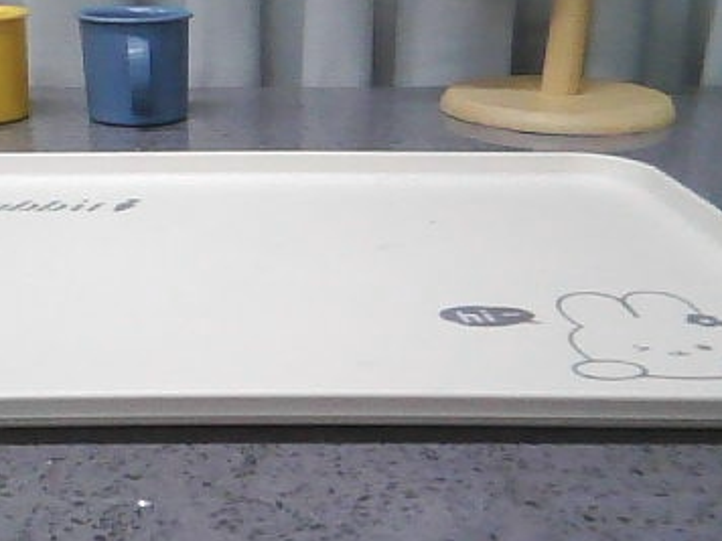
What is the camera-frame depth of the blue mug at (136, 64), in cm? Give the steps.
Actual span ≈ 6.4 cm
Edge pixels: (86, 64), (187, 64)
Span in pixels = 187 - 86 = 101 px
Focal length ≈ 1000 px
Distance = focal length × actual span / span in pixels = 1000 × 6.4 / 101 = 63.4 cm
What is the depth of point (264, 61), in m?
0.822
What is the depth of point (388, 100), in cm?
83.5
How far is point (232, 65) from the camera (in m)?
0.766
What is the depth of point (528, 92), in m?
0.678
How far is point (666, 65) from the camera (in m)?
0.815
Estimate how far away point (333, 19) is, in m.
0.748
